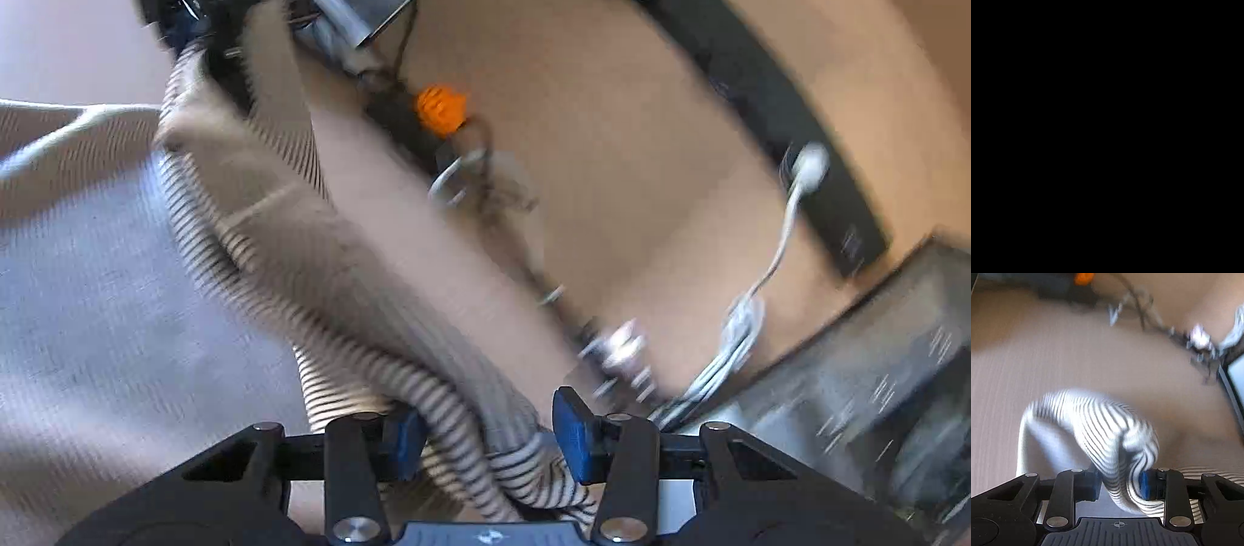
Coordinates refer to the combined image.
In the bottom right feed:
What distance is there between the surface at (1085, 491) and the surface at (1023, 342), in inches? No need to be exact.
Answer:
Approximately 9 in
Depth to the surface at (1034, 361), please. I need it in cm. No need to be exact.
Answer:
Approximately 25 cm
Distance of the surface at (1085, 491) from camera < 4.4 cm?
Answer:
Nope
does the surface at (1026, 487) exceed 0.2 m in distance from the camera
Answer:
Nope
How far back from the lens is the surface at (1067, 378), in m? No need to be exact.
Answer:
Approximately 0.26 m
